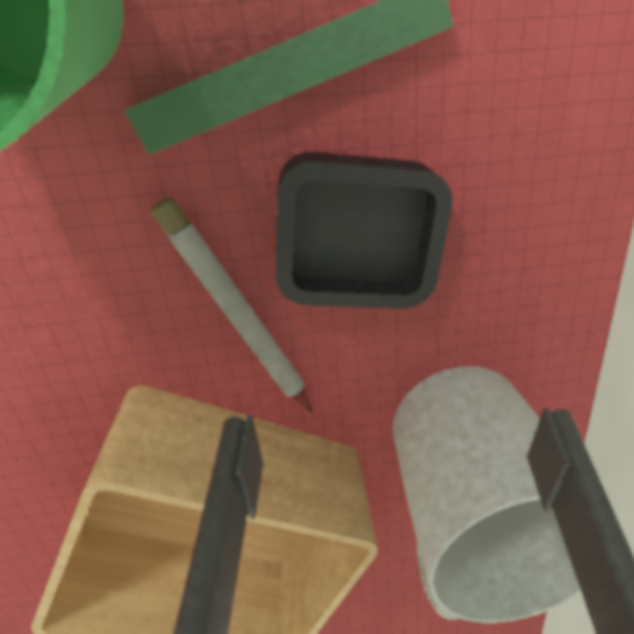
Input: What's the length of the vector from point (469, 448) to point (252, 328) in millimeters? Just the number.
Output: 119
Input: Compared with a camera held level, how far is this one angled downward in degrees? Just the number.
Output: 61
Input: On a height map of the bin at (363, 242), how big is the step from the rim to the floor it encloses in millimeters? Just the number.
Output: 16
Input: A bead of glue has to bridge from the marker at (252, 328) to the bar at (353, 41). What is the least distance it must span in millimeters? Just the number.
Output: 19
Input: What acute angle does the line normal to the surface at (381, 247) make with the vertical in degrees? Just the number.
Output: 0
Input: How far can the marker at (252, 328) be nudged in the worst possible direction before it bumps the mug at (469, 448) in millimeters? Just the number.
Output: 51
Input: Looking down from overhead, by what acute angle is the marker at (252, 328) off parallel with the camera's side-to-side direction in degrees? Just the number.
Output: 62
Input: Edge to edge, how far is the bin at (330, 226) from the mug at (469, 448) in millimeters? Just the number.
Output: 60
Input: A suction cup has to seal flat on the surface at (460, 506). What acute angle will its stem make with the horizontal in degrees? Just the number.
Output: 1
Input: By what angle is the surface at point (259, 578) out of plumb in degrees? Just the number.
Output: 0
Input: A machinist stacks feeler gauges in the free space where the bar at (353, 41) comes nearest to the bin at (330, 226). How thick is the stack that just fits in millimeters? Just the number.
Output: 24
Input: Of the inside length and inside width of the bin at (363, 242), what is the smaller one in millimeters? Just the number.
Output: 51
